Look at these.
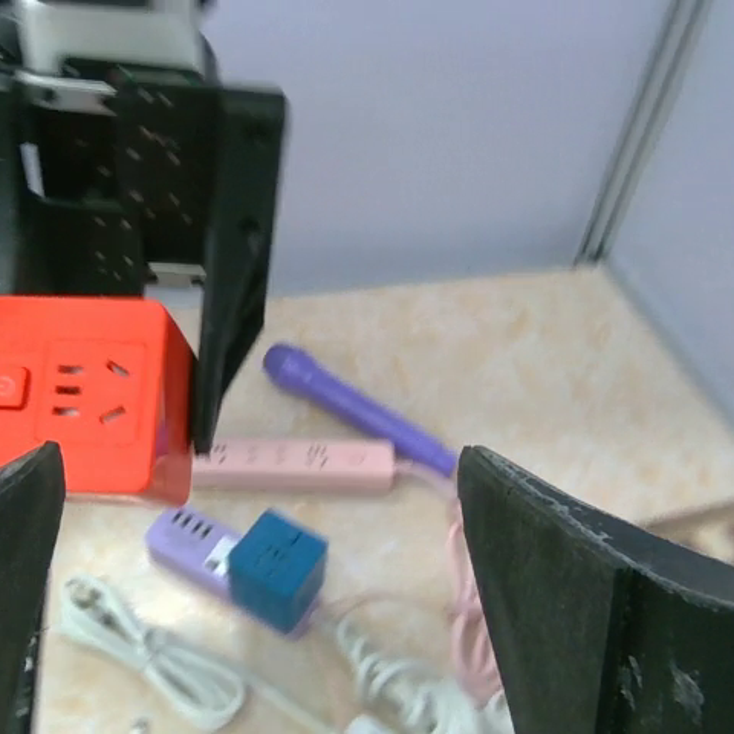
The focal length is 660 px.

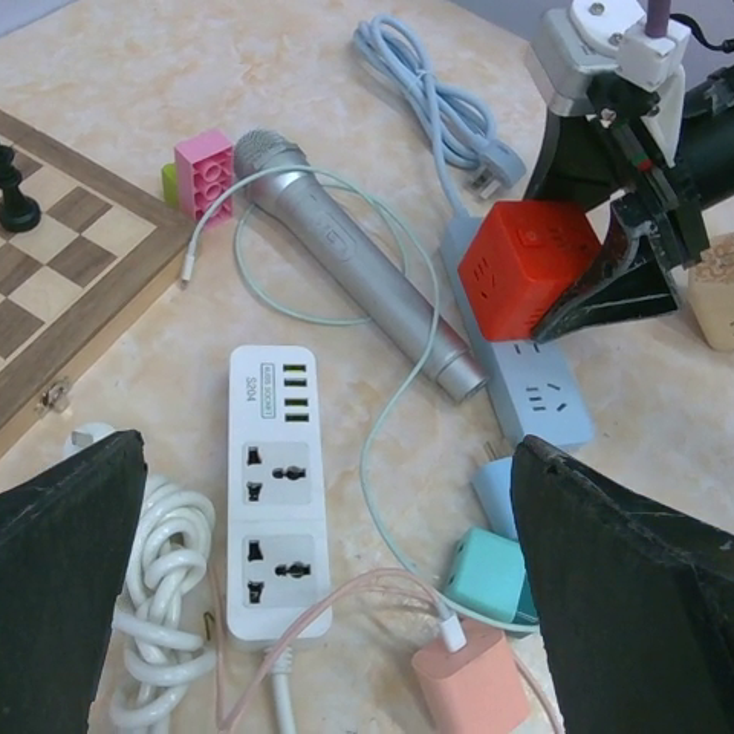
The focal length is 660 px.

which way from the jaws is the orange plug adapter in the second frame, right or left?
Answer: right
